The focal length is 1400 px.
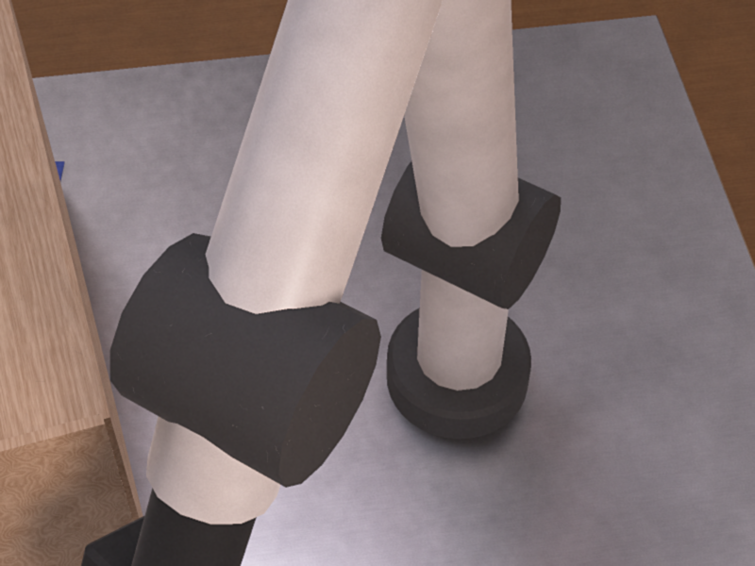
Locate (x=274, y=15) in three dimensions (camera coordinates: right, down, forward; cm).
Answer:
(-16.0, -41.4, 215.9)

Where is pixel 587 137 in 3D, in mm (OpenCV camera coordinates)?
(178, -124, 1187)

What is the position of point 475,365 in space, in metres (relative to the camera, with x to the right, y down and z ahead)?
(0.068, 0.057, 0.971)

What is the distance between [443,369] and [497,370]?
4.8 centimetres

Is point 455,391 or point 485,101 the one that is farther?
point 455,391

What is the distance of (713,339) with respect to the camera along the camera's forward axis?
1.06 metres

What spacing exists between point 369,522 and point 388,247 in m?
0.20

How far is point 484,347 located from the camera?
0.96 m

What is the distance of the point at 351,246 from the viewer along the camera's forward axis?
583mm

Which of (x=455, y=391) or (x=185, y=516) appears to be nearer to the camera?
(x=185, y=516)

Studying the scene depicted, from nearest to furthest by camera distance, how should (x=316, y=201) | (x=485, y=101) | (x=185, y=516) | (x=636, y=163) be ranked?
1. (x=316, y=201)
2. (x=185, y=516)
3. (x=485, y=101)
4. (x=636, y=163)

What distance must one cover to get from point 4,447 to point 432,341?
351 millimetres

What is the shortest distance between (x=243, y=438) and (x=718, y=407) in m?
0.55

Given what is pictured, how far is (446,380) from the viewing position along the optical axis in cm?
98.8

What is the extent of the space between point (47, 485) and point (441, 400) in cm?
33.9

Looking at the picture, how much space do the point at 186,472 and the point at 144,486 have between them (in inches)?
15.59

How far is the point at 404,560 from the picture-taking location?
0.95 m

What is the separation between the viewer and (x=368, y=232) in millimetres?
1124

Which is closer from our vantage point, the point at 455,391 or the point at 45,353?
the point at 45,353

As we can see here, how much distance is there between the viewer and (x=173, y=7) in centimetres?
217.0

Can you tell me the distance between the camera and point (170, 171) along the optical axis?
1162 millimetres

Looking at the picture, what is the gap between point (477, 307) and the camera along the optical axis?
0.92 m

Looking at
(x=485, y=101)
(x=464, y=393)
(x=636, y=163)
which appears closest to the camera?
(x=485, y=101)
